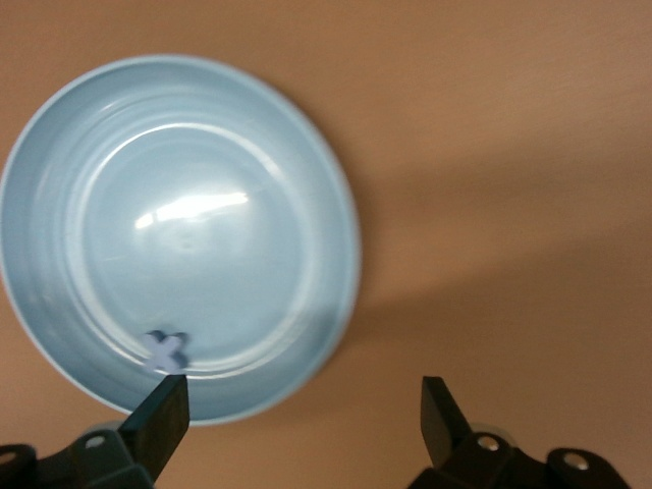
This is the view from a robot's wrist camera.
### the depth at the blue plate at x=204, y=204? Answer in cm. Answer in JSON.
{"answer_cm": 22.8}

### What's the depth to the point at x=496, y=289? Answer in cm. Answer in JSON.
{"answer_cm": 22.5}

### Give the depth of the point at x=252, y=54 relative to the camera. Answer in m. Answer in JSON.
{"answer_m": 0.217}

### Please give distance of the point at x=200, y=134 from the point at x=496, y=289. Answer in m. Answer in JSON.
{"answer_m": 0.189}

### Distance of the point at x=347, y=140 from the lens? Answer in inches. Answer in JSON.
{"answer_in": 8.6}

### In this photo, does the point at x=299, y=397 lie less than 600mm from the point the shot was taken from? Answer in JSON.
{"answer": true}

